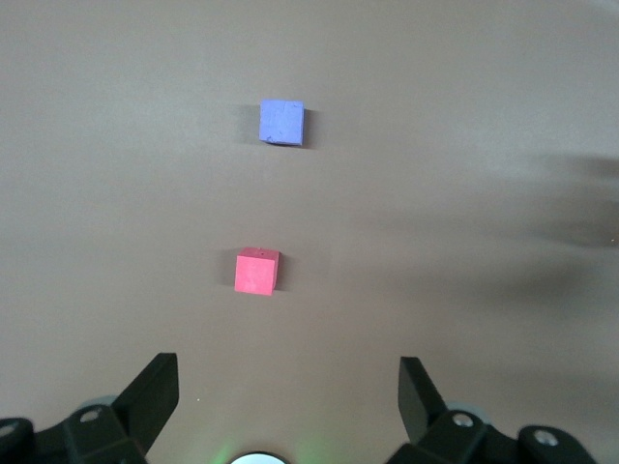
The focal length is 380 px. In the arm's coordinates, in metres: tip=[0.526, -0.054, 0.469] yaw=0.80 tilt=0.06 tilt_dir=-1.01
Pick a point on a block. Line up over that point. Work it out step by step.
Block: pixel (280, 115)
Where the gripper would land: (310, 232)
Gap right in the picture ~ -0.038 m
Gap up in the picture ~ 0.180 m
Picture right, in the arm's axes = (cos(yaw), sin(yaw)) = (cos(0.80), sin(0.80)) = (0.697, 0.717)
Picture up, in the arm's axes = (-sin(yaw), cos(yaw)) = (-0.717, 0.697)
Move = gap right * picture right + gap up * picture up = -0.038 * (0.697, 0.717) + 0.180 * (-0.717, 0.697) = (-0.156, 0.098) m
Goal = tip + move = (0.526, -0.054) + (-0.156, 0.098) = (0.370, 0.044) m
Distance to move = sqrt((-0.156)**2 + 0.098**2) = 0.184 m
Lined up to begin with (within 0.02 m)? 0.184 >= 0.02, so no
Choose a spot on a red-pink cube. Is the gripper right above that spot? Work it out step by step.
Red-pink cube: pixel (256, 263)
Where the gripper would land: (310, 232)
Gap right in the picture ~ -0.083 m
Gap up in the picture ~ -0.039 m
Picture right, in the arm's axes = (cos(yaw), sin(yaw)) = (cos(0.80), sin(0.80)) = (0.697, 0.717)
Picture up, in the arm's axes = (-sin(yaw), cos(yaw)) = (-0.717, 0.697)
Move = gap right * picture right + gap up * picture up = -0.083 * (0.697, 0.717) + (-0.039) * (-0.717, 0.697) = (-0.030, -0.087) m
Goal = tip + move = (0.526, -0.054) + (-0.030, -0.087) = (0.496, -0.141) m
Distance to move = sqrt((-0.030)**2 + (-0.087)**2) = 0.092 m
Lined up (within 0.02 m)? 0.092 >= 0.02, so no
